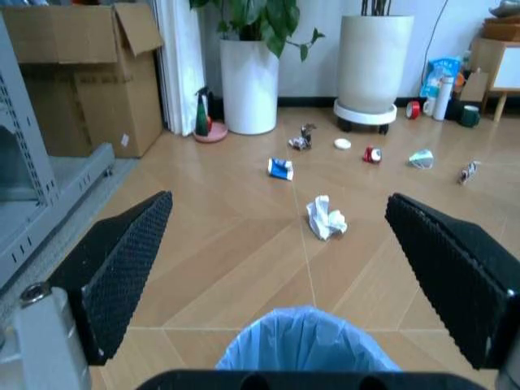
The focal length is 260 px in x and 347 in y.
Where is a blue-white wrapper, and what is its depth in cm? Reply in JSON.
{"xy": [280, 168], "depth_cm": 121.9}
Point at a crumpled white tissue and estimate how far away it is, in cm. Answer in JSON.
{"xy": [325, 218], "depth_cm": 92.4}
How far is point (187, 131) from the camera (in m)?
1.60
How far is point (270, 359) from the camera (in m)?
0.40
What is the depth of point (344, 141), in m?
1.50
